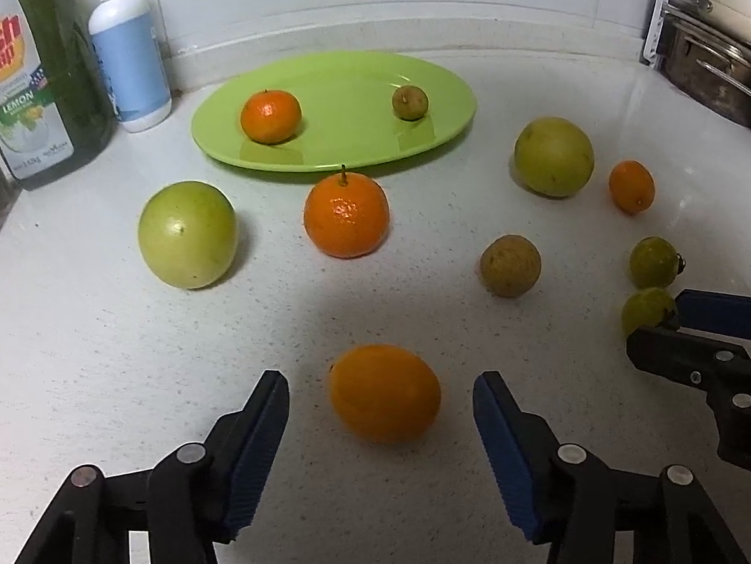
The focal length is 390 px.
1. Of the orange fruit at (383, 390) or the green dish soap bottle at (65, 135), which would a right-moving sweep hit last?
the orange fruit
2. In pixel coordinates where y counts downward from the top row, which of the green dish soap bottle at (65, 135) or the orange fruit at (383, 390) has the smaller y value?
the green dish soap bottle
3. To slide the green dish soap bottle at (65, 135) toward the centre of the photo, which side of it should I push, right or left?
left
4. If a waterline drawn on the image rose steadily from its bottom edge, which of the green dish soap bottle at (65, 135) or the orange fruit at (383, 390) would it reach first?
the orange fruit
